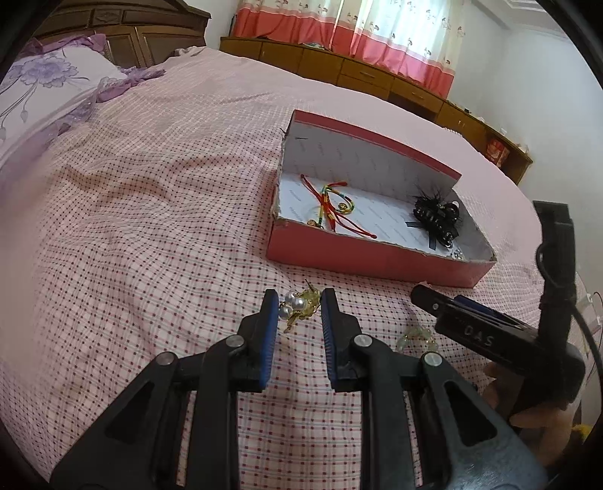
In this image, the depth of the gold pearl brooch seen at (x=297, y=306) is roughly 118 millimetres.
Looking through the camera, the spot at pixel (x=145, y=225) is about 179 millimetres away.
Weighing the red box seen at (x=371, y=264) against the spot at pixel (x=342, y=44) for camera distance, the nearer is the red box seen at (x=371, y=264).
Given the spot at pixel (x=259, y=414) and the spot at pixel (x=411, y=178), the farther one from the lens is the spot at pixel (x=411, y=178).
The scene depth at the spot at pixel (x=107, y=305) is 118 millimetres.
